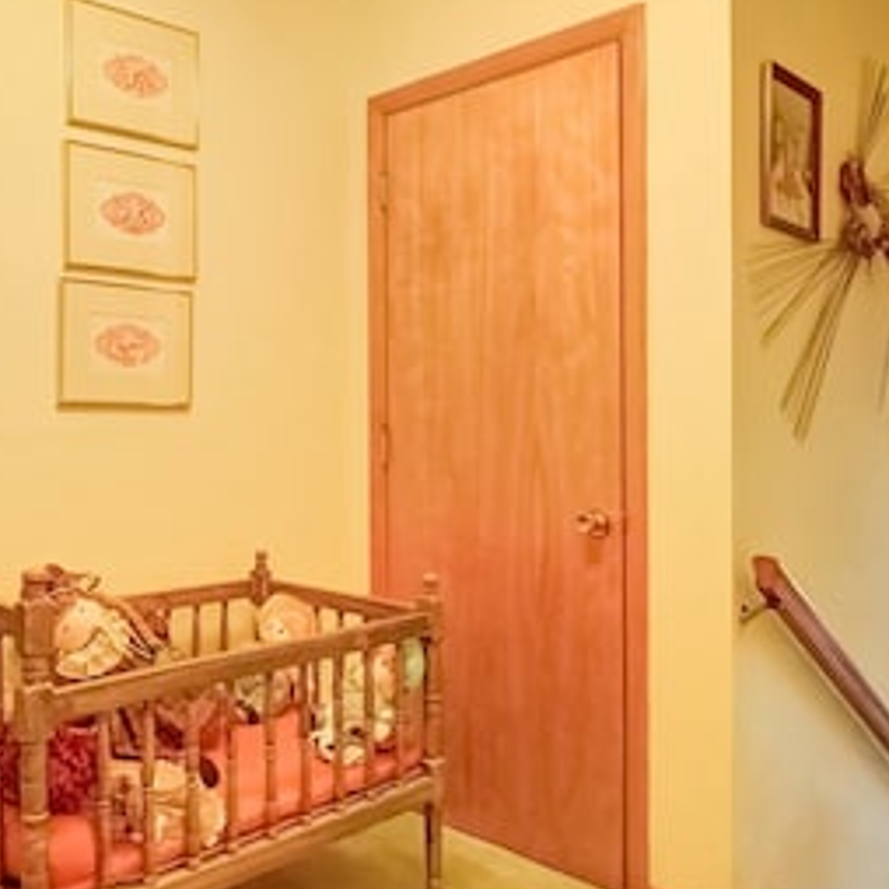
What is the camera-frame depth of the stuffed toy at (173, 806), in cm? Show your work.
Edges: (105, 806), (226, 806)
Actual span across the line of sight ≈ 22.1 cm
Span in pixels = 226 - 105 = 121 px
Focal length ≈ 1010 px
Distance = focal length * actual span / span in pixels = 1010 * 22.1 / 121 = 184.5 cm
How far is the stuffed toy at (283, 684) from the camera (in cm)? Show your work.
Edges: (285, 592), (268, 714)
Actual span across the line of sight ≈ 30.2 cm
Span in pixels = sqrt((285 - 268)^2 + (714 - 592)^2) = 123 px
Distance = focal length * actual span / span in pixels = 1010 * 30.2 / 123 = 248.0 cm
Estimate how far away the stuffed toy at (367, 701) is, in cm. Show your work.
Edges: (406, 641), (352, 764)
Actual span across the line of sight ≈ 29.0 cm
Span in pixels = sqrt((406 - 352)^2 + (764 - 641)^2) = 134 px
Distance = focal length * actual span / span in pixels = 1010 * 29.0 / 134 = 218.6 cm
